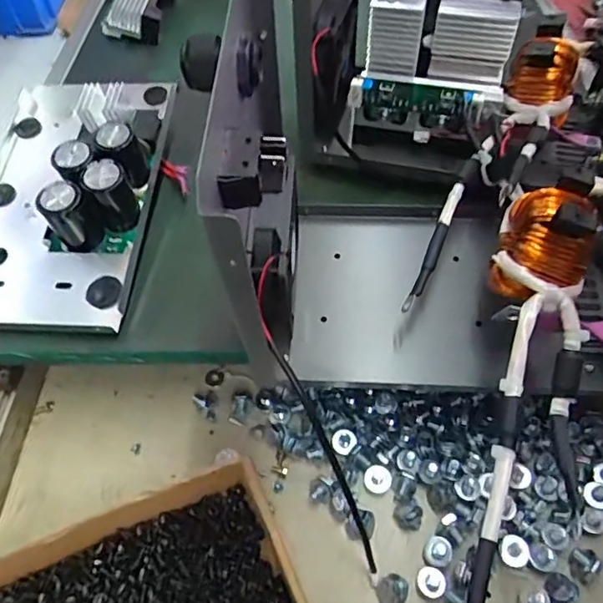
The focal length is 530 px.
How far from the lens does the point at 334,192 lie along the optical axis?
0.496 metres

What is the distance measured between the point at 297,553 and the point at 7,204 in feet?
1.268

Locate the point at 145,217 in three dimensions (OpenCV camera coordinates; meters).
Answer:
(-0.136, -0.073, 0.464)

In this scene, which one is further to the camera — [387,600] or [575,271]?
[387,600]

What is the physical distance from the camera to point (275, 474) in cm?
42.9

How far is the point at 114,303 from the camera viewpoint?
0.410 metres

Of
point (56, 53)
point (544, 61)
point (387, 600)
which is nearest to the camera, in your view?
point (387, 600)

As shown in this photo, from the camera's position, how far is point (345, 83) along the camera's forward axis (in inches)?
19.87

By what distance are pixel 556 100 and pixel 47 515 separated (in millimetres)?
517

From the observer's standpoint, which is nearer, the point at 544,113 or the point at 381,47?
the point at 544,113

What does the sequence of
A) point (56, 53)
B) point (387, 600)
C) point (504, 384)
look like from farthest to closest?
point (56, 53), point (387, 600), point (504, 384)

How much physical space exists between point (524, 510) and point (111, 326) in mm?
336

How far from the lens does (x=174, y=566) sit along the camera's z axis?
375 mm

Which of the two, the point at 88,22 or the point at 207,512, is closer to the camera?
the point at 207,512

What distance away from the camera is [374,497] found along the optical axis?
0.420 meters

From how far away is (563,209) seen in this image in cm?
29.8

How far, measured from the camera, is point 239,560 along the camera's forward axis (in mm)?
381

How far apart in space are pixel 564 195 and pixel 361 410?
22.9 centimetres

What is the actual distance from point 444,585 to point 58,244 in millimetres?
399

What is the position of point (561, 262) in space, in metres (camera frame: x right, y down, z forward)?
(0.157, -0.023, 0.321)

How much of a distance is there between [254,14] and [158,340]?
0.233 meters

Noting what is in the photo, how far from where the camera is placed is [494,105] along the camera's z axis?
44.3 centimetres

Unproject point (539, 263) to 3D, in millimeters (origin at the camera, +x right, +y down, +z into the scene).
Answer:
(145, -23, 323)
